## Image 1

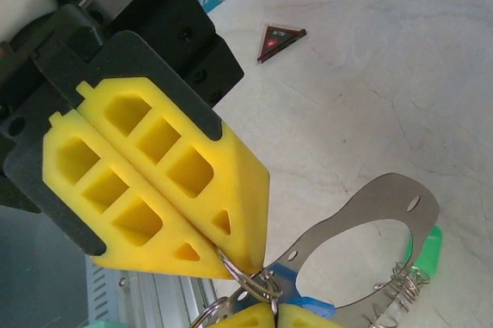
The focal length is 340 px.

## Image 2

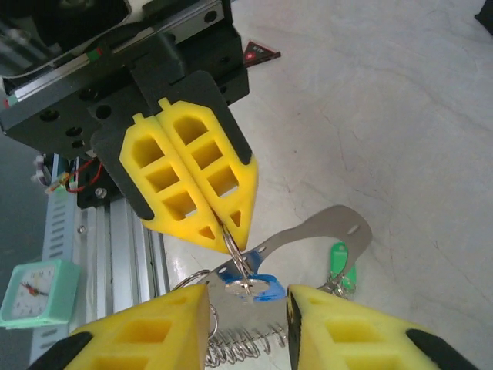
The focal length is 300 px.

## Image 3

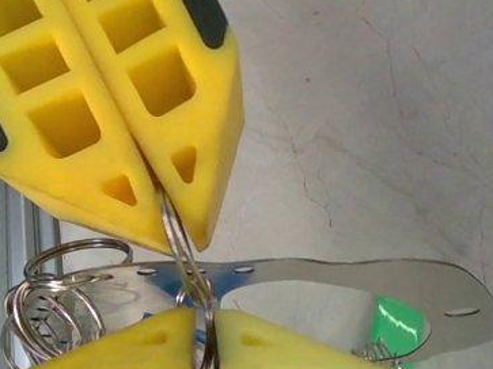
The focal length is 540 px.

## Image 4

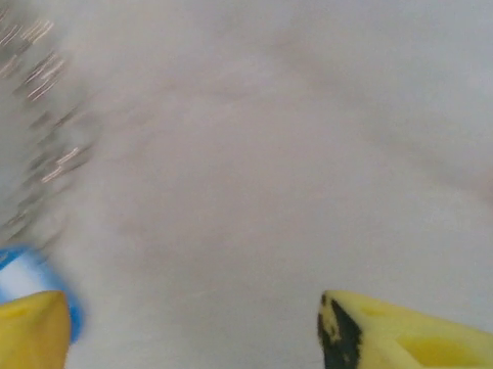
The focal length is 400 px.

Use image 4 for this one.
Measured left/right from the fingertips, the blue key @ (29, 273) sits seven centimetres to the left.
